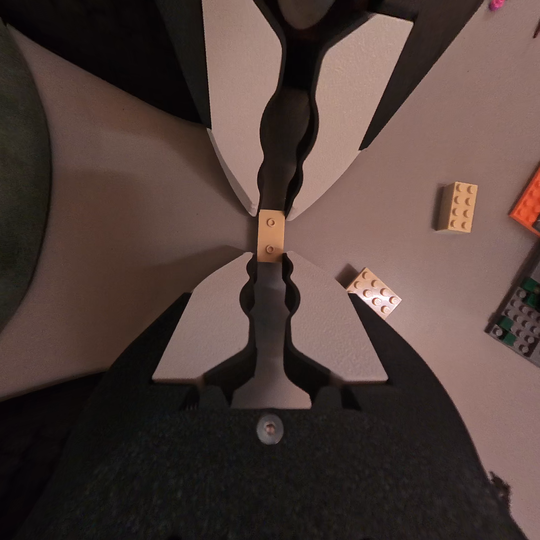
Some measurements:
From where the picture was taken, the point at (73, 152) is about 14.3 cm away.
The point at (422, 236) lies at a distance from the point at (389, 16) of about 12.8 cm.
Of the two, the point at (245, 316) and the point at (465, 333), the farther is the point at (465, 333).
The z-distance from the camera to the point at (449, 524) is 3.8 cm.
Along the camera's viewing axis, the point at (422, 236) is 16.1 cm out.
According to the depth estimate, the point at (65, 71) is 14.1 cm from the camera.
